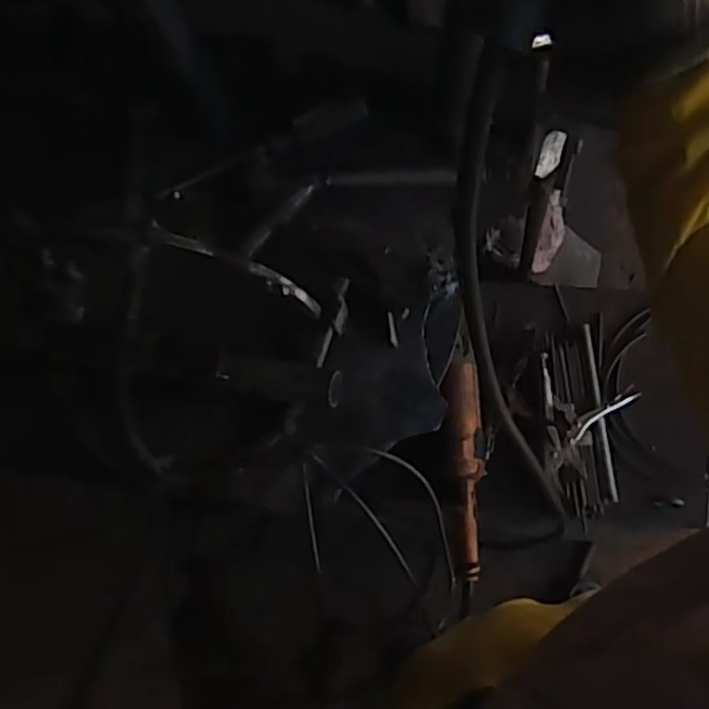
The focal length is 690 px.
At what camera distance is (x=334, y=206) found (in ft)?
2.273

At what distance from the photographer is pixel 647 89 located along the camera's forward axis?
0.316 meters

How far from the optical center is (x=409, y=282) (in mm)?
660

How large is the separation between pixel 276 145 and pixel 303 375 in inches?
10.83

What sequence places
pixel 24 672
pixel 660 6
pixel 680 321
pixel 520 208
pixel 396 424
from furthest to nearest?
pixel 24 672 → pixel 520 208 → pixel 396 424 → pixel 680 321 → pixel 660 6

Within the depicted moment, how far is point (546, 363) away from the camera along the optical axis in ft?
2.949

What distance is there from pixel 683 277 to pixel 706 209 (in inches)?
1.26

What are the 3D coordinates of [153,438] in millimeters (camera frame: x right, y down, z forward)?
(-168, 77, 624)

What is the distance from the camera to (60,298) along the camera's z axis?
2.310ft

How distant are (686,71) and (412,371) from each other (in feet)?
1.209

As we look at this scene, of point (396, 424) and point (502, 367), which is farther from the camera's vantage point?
point (502, 367)

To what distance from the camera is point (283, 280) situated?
23.57 inches

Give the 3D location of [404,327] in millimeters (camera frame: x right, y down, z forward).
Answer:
(50, -22, 646)

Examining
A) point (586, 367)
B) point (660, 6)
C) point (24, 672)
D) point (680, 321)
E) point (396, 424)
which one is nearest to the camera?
point (660, 6)

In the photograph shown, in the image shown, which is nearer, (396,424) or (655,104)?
(655,104)

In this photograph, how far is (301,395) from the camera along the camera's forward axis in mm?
618

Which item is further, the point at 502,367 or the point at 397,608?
the point at 502,367

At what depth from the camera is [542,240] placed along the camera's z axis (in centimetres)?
130.3

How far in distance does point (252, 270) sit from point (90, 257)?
0.782 feet

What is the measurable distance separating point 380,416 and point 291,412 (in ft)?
0.254

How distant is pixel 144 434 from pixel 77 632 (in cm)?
113.4

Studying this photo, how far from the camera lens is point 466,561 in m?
0.824

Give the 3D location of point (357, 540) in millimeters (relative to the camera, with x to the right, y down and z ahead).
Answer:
(6, 186, 667)
